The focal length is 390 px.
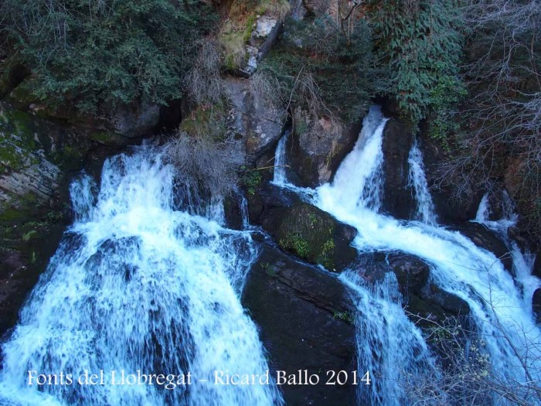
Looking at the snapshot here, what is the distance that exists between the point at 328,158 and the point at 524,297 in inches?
156

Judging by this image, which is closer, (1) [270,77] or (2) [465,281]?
(2) [465,281]

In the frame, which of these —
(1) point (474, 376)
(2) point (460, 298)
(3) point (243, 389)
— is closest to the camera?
(1) point (474, 376)

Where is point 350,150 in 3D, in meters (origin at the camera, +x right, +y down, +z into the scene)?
(1.61, -1.06, 7.79)

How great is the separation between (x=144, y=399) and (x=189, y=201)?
9.89ft

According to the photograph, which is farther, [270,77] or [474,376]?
[270,77]

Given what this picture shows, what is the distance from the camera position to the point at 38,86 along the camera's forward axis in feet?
18.1

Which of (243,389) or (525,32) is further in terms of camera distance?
(525,32)

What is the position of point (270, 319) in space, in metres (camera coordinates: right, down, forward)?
(0.00, 1.47, 4.89)

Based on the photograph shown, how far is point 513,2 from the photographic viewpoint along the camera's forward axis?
689 centimetres

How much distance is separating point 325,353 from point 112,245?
3188mm

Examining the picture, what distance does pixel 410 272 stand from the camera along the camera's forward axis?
5453mm

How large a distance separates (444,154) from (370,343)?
14.2 ft

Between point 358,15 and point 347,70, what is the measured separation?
1441mm

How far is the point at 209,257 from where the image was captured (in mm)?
5609

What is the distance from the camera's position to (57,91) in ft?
17.6

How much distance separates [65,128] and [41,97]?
694mm

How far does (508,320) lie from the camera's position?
5.53 m

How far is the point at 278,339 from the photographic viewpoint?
15.6ft

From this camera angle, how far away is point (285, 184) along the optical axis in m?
7.21

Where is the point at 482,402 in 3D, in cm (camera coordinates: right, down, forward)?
(182, 171, 331)

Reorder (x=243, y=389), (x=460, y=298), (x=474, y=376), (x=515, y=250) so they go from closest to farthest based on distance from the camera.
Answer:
(x=474, y=376)
(x=243, y=389)
(x=460, y=298)
(x=515, y=250)

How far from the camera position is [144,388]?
441 cm
